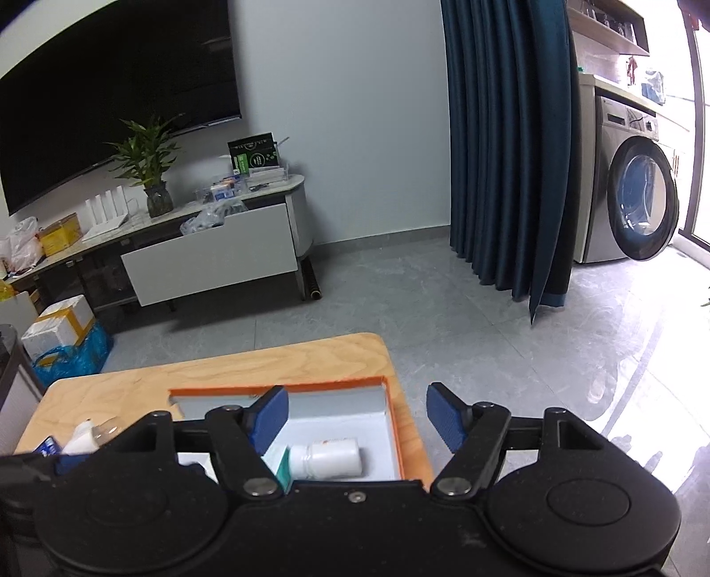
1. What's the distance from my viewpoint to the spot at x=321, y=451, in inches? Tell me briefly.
The camera is separated from the spot at x=321, y=451 by 9.8 in.
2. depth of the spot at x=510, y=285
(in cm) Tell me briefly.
From the lens, the spot at x=510, y=285 is about 117.9 cm away.
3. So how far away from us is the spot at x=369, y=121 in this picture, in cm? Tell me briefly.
The camera is separated from the spot at x=369, y=121 by 127.6 cm.
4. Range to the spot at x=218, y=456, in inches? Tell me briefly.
In camera coordinates, the spot at x=218, y=456 has a depth of 2.6 in.
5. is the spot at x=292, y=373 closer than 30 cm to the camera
No.
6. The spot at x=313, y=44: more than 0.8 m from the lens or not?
Yes.
